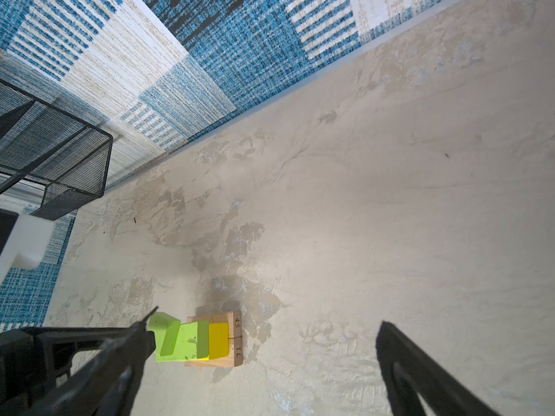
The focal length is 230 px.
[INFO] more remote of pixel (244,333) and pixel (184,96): Pixel (184,96).
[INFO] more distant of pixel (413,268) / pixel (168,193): Pixel (168,193).
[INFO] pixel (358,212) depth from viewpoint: 24.0 cm.
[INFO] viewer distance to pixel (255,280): 27.4 cm.
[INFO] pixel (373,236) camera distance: 22.7 cm.
